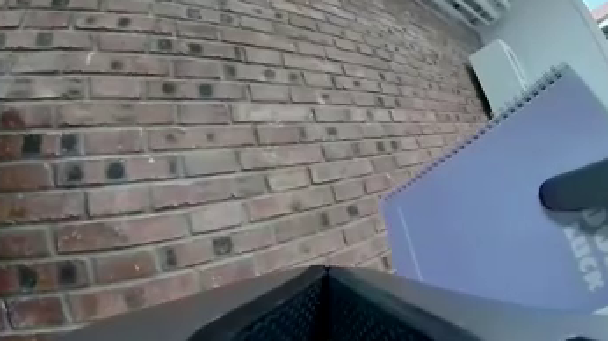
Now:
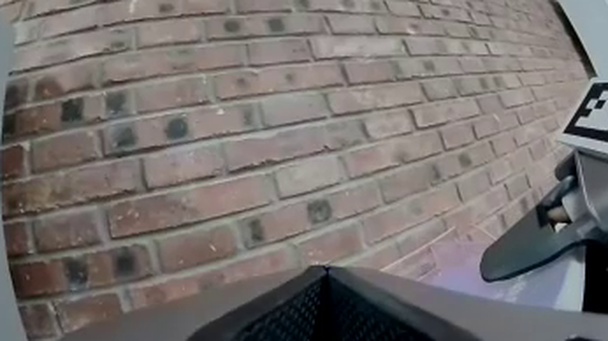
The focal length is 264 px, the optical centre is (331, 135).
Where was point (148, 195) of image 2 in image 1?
[89, 222]
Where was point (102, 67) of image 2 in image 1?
[59, 110]
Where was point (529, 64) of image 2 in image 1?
[431, 128]
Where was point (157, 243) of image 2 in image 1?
[93, 260]
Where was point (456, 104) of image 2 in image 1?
[350, 164]
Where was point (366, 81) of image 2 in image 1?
[274, 143]
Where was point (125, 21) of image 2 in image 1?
[81, 72]
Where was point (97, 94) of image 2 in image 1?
[53, 133]
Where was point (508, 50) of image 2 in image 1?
[411, 116]
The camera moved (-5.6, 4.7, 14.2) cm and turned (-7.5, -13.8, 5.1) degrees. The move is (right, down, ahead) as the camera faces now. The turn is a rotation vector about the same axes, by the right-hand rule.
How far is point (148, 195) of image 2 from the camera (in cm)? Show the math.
Same point in image 1: (89, 222)
Lens distortion: too large to triangulate
Estimated depth ≈ 32.3 cm
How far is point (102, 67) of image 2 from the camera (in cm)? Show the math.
Same point in image 1: (59, 110)
Lens distortion: too large to triangulate
Estimated depth ≈ 34.1 cm
